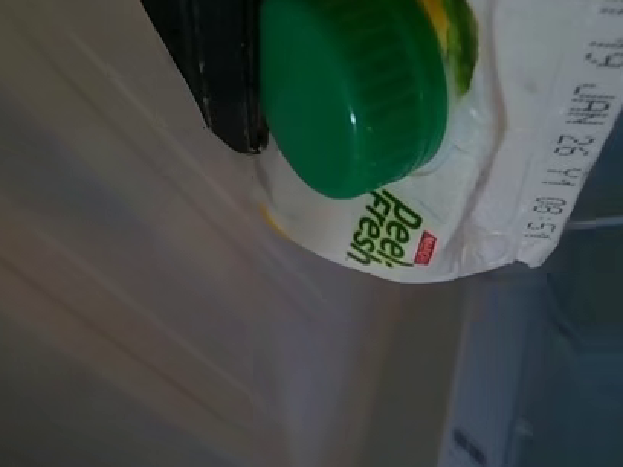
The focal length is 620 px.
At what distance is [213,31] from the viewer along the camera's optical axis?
0.07 m

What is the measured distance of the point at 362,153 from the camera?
71 mm

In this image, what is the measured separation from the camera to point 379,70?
67 millimetres

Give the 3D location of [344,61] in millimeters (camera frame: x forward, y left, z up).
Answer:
(66, -3, 19)

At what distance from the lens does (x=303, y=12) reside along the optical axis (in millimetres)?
67

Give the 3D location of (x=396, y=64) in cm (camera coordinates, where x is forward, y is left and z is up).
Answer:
(6.7, -0.9, 1.8)

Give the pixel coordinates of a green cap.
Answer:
(353, 77)

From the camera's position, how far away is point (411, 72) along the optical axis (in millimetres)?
68

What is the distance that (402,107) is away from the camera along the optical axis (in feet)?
0.23

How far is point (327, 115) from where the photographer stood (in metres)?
0.07

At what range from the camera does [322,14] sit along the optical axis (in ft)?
0.22
